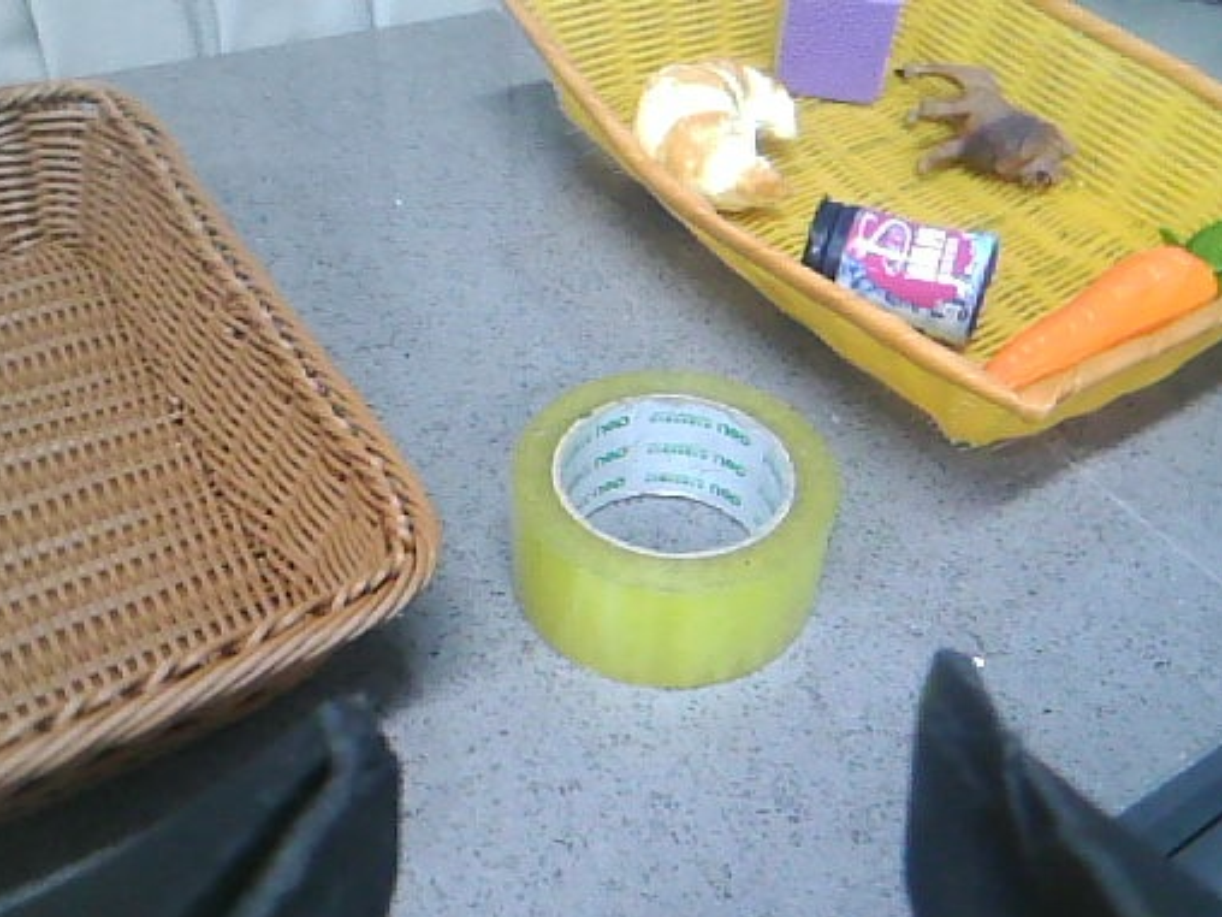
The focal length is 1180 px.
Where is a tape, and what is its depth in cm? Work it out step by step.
Pixel: (648, 614)
Endpoints: (515, 521), (827, 538)
Apparent size = sqrt((827 - 515)^2 + (538 - 521)^2) = 312 px
True size: about 10.0 cm
Distance from the camera = focal length * true size / apparent size = 1180 * 10.0 / 312 = 37.8 cm
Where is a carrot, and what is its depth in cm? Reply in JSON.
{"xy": [1163, 282], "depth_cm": 50.3}
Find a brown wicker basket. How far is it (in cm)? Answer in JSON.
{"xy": [162, 511], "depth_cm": 41.1}
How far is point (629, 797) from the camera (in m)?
0.360
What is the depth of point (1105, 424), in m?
0.505
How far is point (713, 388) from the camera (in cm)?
42.8
